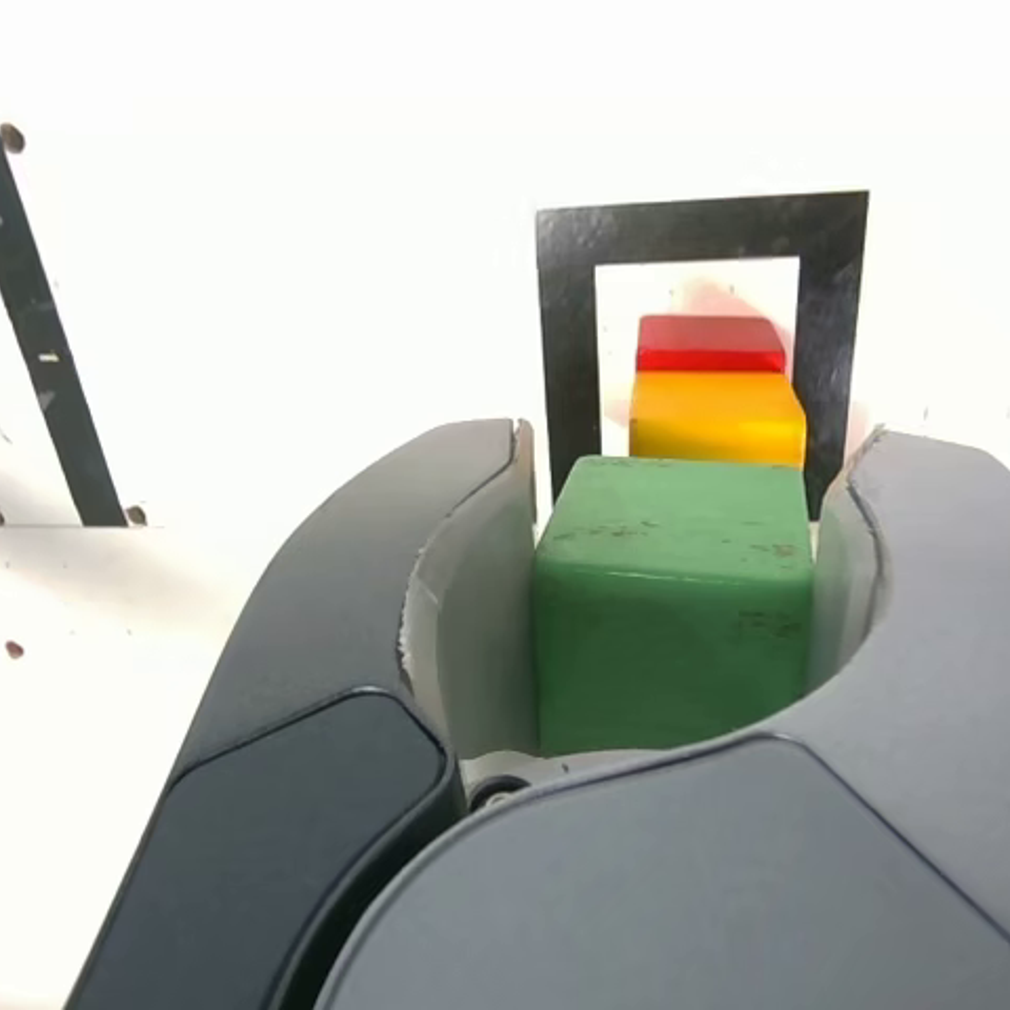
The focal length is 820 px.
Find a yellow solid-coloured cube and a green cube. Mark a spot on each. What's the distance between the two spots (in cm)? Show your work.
Yellow solid-coloured cube: at (689, 415), depth ≈ 19.3 cm
Green cube: at (674, 663), depth ≈ 11.6 cm
Gap in the image plane ≈ 4.7 cm
Depth gap = 19.3 - 11.6 = 7.7 cm
Distance = √(gap in the image plane² + depth gap²) = √(4.7² + 7.7²) = 9.0 cm
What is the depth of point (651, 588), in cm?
11.2
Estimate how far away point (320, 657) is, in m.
0.078
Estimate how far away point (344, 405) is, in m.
0.286
